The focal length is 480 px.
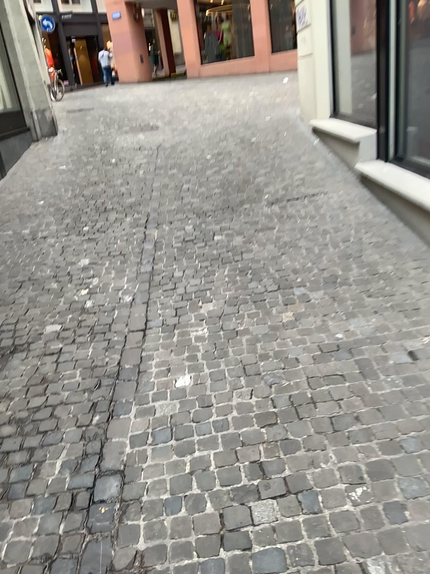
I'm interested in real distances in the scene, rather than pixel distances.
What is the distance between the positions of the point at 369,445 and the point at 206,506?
28.9 inches

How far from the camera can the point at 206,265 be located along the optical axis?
13.1ft

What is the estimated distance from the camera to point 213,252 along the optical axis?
13.9ft

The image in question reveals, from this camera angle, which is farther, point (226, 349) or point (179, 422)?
point (226, 349)

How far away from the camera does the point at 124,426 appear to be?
7.86 ft

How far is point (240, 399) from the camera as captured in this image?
8.03 ft

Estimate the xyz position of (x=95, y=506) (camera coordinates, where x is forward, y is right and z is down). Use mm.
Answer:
(1986, -491, 898)

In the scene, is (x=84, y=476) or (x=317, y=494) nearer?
(x=317, y=494)

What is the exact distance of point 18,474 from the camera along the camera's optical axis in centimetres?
219

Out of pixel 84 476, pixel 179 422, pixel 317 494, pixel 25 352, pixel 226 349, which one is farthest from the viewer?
pixel 25 352

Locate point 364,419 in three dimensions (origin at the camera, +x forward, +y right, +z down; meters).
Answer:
(2.19, 0.68, 0.60)

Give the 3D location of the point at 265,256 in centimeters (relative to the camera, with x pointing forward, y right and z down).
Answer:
(402, 42, -25)

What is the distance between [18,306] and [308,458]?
265cm

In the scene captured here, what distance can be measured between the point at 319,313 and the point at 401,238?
1119 millimetres

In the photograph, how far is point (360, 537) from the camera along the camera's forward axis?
1666 mm

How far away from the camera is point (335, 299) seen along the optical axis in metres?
3.22

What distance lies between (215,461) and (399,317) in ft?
4.77

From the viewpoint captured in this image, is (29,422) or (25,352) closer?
(29,422)

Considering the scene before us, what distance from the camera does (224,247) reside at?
4292 mm

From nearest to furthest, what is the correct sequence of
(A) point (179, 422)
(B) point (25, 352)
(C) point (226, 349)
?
1. (A) point (179, 422)
2. (C) point (226, 349)
3. (B) point (25, 352)

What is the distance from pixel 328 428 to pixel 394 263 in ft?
5.56

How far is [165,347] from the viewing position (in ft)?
9.77

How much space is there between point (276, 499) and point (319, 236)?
2.69 m
